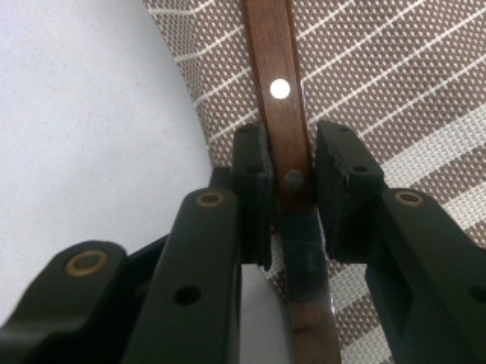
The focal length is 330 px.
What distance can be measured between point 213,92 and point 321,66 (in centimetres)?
3.6

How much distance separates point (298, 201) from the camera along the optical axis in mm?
95

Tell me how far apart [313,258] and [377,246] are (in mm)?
24

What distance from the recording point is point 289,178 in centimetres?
9.5

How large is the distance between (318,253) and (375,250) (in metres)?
0.022

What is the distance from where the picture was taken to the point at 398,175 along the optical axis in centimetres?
10.4

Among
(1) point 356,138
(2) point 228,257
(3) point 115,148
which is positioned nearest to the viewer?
(2) point 228,257

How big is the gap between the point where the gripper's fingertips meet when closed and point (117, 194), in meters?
0.055

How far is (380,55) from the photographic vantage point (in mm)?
102

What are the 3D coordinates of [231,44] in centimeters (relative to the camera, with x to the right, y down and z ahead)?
(-0.3, -4.4, 10.6)

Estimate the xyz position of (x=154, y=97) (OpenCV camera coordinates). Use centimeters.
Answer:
(-2.9, -2.8, 11.0)

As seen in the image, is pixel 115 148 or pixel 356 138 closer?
pixel 356 138

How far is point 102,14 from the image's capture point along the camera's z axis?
110 millimetres

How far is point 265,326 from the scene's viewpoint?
110 millimetres

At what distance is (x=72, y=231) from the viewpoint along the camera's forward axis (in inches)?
4.46

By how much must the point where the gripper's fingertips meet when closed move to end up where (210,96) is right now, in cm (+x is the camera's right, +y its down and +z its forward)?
(-2.4, -2.3, 0.0)

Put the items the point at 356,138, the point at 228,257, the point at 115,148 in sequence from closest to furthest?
the point at 228,257, the point at 356,138, the point at 115,148

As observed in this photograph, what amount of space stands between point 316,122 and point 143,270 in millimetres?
66

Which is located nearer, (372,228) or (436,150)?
(372,228)

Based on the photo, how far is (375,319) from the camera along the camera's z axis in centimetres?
10.7

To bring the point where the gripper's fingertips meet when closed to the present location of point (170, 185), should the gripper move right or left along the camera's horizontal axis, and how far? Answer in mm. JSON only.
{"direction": "left", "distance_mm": 37}

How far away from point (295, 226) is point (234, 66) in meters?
0.055

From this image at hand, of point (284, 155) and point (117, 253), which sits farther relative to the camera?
point (284, 155)

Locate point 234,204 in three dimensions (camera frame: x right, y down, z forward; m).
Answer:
(-0.002, 0.005, 0.073)

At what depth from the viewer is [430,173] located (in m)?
0.103

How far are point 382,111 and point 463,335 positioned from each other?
0.251 ft

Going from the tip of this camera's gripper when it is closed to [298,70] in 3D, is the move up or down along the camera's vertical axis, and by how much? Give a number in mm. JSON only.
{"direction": "up", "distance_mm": 27}
